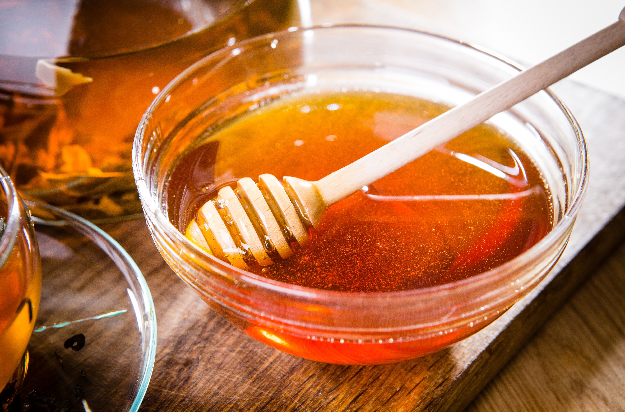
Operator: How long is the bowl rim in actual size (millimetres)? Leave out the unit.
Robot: 108
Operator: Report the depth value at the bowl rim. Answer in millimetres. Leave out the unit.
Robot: 178
